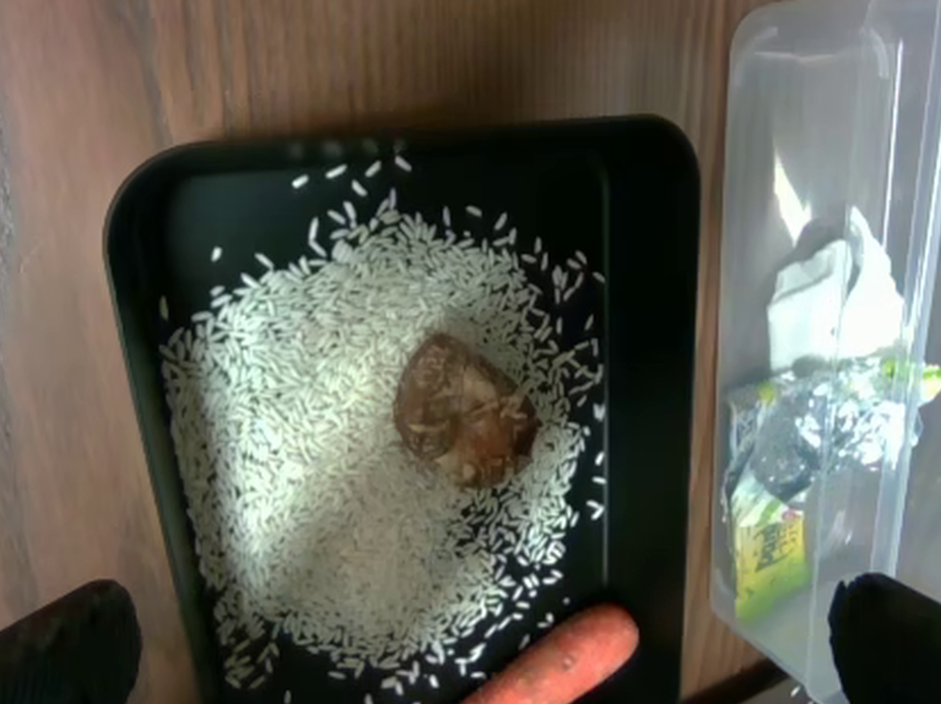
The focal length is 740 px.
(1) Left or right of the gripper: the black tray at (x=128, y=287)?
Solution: Left
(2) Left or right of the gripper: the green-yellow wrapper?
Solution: Right
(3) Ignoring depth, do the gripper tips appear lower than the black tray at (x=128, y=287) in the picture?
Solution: Yes
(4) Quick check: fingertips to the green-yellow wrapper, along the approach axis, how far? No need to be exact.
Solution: Approximately 0.22 m
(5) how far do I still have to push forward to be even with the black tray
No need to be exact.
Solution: Approximately 0.12 m
